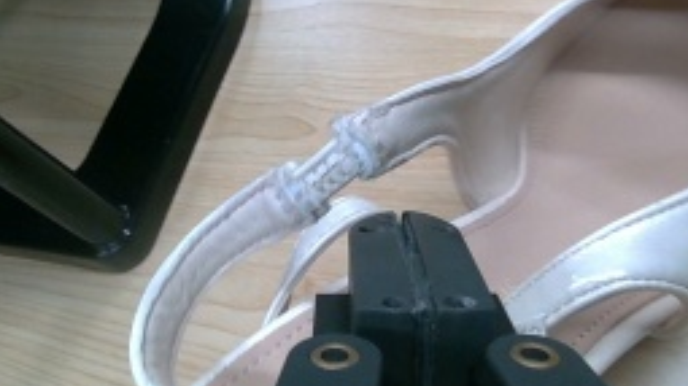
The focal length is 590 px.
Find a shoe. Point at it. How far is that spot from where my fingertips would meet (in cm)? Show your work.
Where the fingertips would meet: at (398, 266), depth ≈ 11.2 cm
Shoe: at (632, 130), depth ≈ 16.3 cm
Ahead = object depth - fingertip depth = 16.3 - 11.2 = 5.1 cm
Right of the fingertips ≈ 6.9 cm
Down from the fingertips ≈ -3.5 cm
Total distance = √(ahead² + right² + down²) = √(5.1² + 6.9² + (-3.5)²) = 9.3 cm
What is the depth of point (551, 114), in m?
0.17
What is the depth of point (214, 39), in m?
0.24
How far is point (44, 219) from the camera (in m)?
0.22
